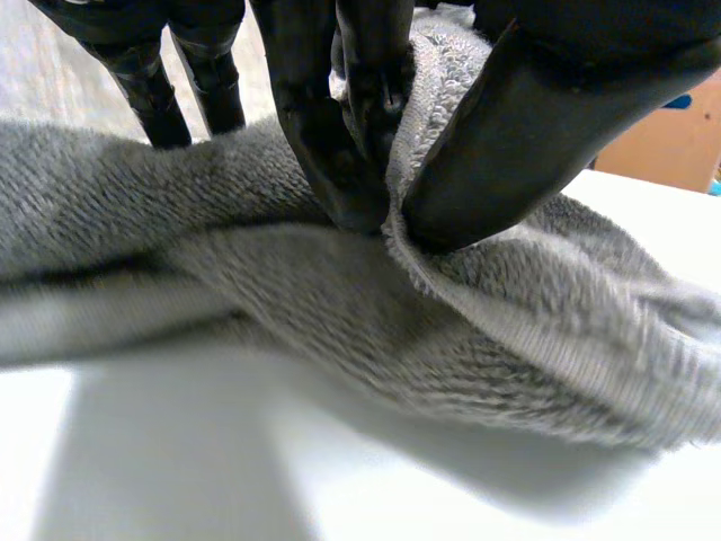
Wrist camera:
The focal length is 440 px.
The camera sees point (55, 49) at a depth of 0.571 m.
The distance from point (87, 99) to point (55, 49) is 0.066 m.
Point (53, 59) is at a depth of 0.574 m.
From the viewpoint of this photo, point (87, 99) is 0.608 m away.
